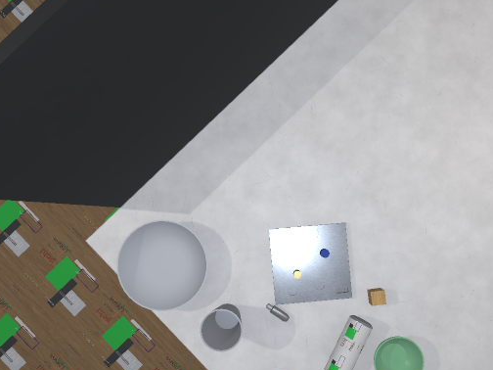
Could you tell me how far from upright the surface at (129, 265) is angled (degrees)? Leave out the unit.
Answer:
41
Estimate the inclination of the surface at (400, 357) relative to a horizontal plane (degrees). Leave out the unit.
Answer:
1
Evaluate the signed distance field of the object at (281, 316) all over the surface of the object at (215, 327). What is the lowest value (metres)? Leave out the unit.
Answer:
0.058
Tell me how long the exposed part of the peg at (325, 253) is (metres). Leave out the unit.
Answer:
0.016
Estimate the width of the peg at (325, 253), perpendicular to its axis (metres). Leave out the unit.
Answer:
0.019
